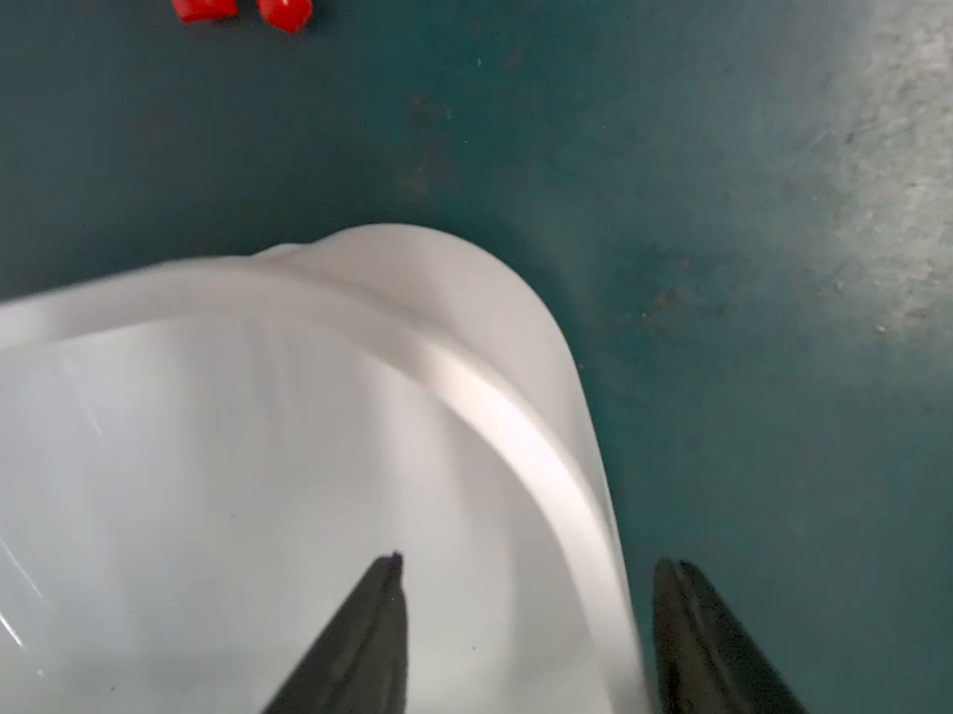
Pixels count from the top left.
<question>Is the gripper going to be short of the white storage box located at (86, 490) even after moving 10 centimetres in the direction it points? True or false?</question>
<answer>false</answer>
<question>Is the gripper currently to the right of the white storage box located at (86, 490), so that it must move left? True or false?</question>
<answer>true</answer>
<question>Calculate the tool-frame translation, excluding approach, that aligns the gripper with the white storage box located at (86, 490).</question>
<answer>left by 13.1 centimetres, then down by 3.4 centimetres</answer>
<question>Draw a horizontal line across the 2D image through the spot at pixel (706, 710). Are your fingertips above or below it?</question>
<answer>above</answer>
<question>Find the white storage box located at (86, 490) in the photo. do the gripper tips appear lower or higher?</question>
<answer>lower</answer>
